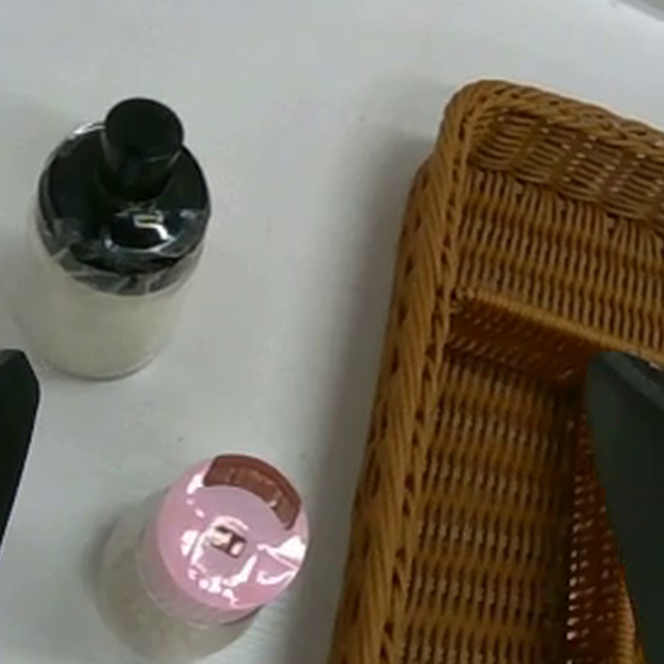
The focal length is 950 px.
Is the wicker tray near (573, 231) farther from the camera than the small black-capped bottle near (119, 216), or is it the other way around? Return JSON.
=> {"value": "wicker tray"}
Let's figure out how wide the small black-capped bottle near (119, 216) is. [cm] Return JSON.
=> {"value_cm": 5.7}
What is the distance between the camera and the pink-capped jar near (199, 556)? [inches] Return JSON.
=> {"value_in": 10.9}
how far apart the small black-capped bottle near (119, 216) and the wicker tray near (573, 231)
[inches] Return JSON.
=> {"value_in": 10.9}
